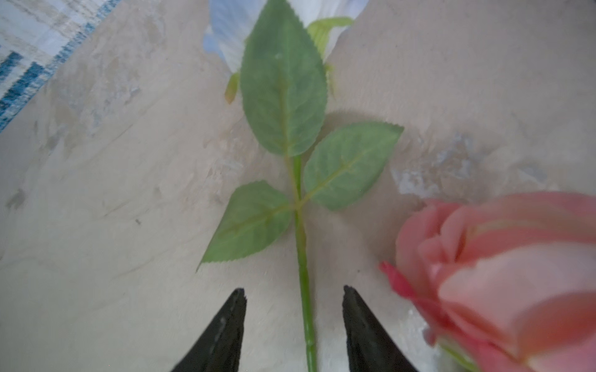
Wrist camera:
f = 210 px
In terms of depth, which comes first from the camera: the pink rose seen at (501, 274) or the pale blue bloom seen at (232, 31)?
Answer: The nearer one is the pink rose.
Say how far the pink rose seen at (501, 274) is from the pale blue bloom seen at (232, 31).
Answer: Estimated: 13.3cm.
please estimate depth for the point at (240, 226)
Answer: 10.2cm from the camera.
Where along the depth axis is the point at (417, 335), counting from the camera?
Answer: About 10.5cm.
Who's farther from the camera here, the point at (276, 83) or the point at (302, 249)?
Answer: It would be the point at (302, 249).
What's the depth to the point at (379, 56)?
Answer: The point at (379, 56) sits about 12.3cm away.
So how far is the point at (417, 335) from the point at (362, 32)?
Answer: About 15.8cm, straight-line.
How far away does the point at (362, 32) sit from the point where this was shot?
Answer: The point at (362, 32) sits about 12.7cm away.
